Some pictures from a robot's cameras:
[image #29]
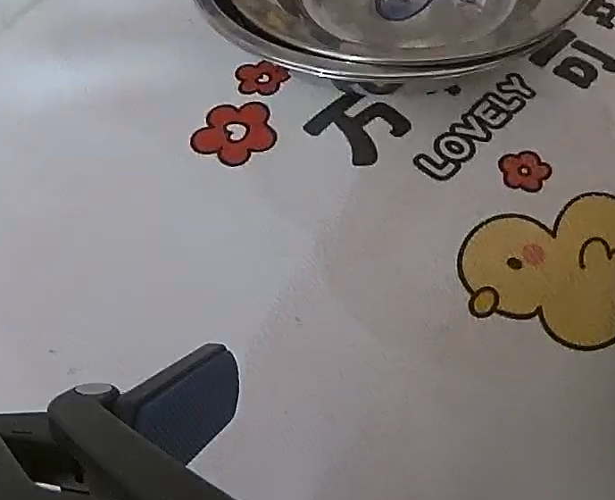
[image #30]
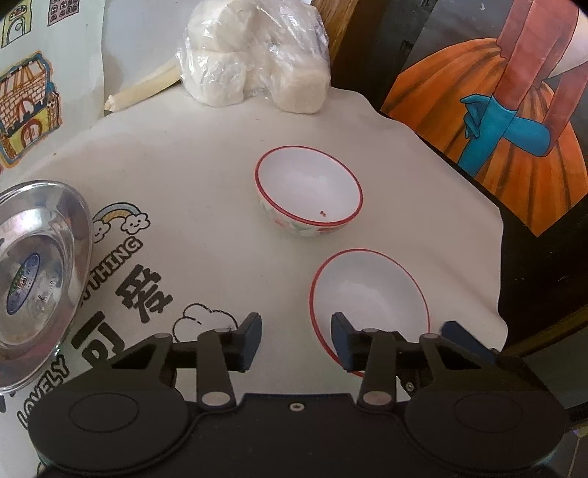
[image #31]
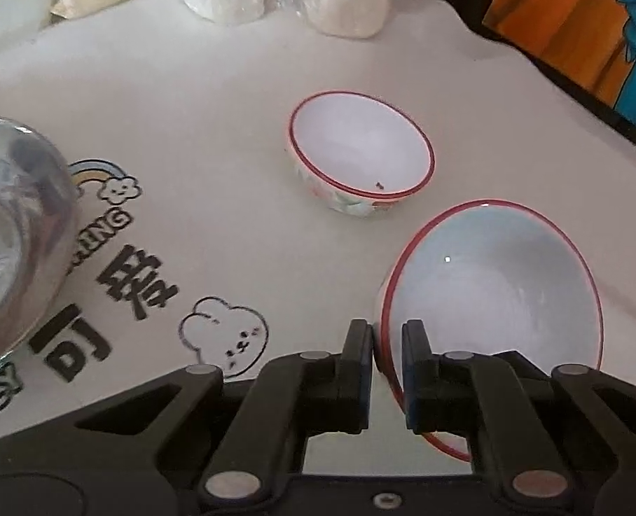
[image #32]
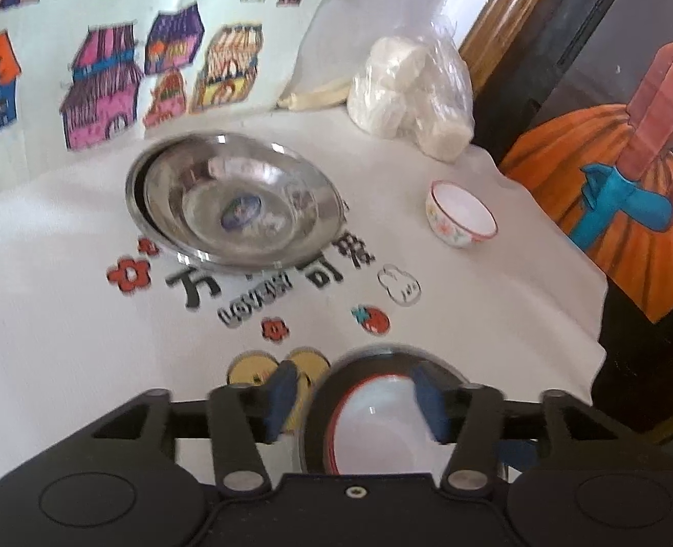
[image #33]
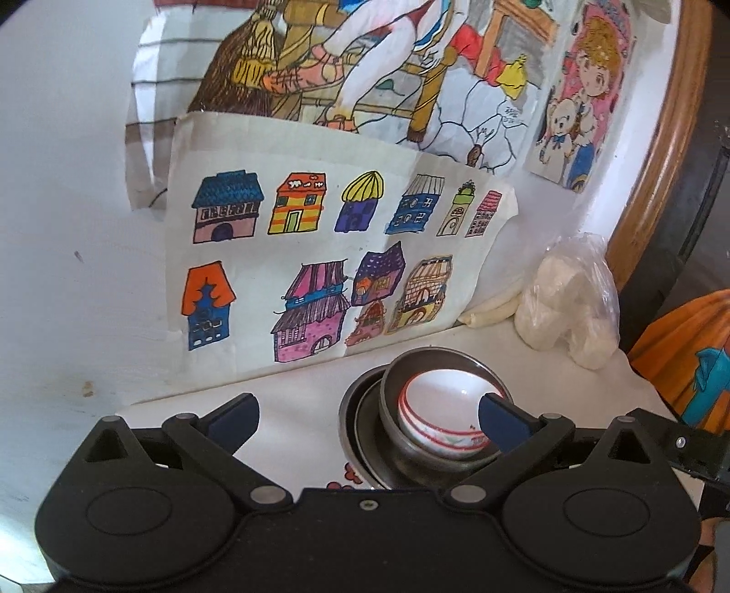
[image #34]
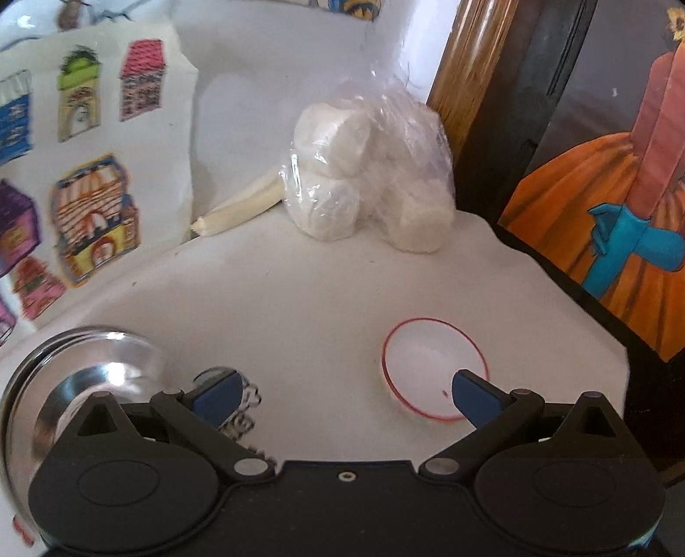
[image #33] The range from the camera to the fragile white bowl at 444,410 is 26 cm.
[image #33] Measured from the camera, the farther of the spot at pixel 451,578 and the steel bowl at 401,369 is the steel bowl at 401,369.
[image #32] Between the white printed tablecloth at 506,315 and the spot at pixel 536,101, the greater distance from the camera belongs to the spot at pixel 536,101.
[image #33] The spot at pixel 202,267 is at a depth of 22 cm.
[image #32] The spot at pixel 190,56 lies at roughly 30 cm from the camera.
